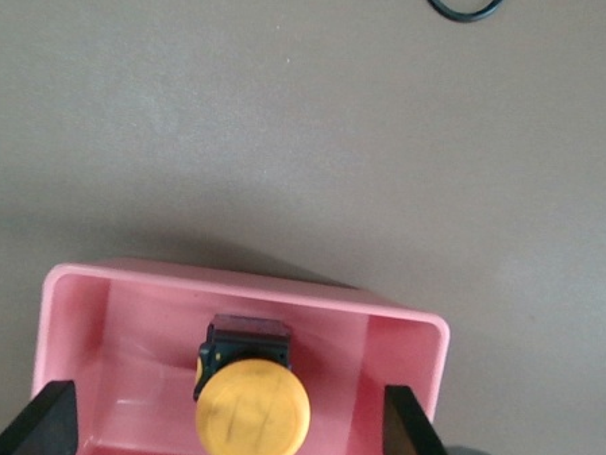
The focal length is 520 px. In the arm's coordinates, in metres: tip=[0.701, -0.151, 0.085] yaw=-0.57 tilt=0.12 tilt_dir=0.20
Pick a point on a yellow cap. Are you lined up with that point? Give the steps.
Yellow cap: at (253, 417)
Going straight down, the gripper lands at: (233, 385)
Gap right in the picture ~ 0.006 m
Gap up in the picture ~ -0.011 m
Picture right, in the arm's axes = (cos(yaw), sin(yaw)) = (cos(-0.57), sin(-0.57)) = (0.842, -0.540)
Picture up, in the arm's axes = (-sin(yaw), cos(yaw)) = (0.540, 0.842)
Move = gap right * picture right + gap up * picture up = 0.006 * (0.842, -0.540) + (-0.011) * (0.540, 0.842) = (-0.001, -0.013) m
New position = tip + move = (0.701, -0.151) + (-0.001, -0.013) = (0.700, -0.164) m
Distance to move = sqrt((-0.001)**2 + (-0.013)**2) = 0.013 m
Lined up (within 0.02 m)? 0.013 < 0.02, so yes
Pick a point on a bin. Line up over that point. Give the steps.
Bin: at (239, 284)
Going straight down, the gripper lands at: (233, 385)
Gap right in the picture ~ 0.003 m
Gap up in the picture ~ 0.029 m
Picture right, in the arm's axes = (cos(yaw), sin(yaw)) = (cos(-0.57), sin(-0.57)) = (0.842, -0.540)
Picture up, in the arm's axes = (-sin(yaw), cos(yaw)) = (0.540, 0.842)
Move = gap right * picture right + gap up * picture up = 0.003 * (0.842, -0.540) + 0.029 * (0.540, 0.842) = (0.018, 0.023) m
New position = tip + move = (0.701, -0.151) + (0.018, 0.023) = (0.719, -0.128) m
Distance to move = sqrt(0.018**2 + 0.023**2) = 0.029 m
Lined up already (within 0.02 m)? 0.029 >= 0.02, so no
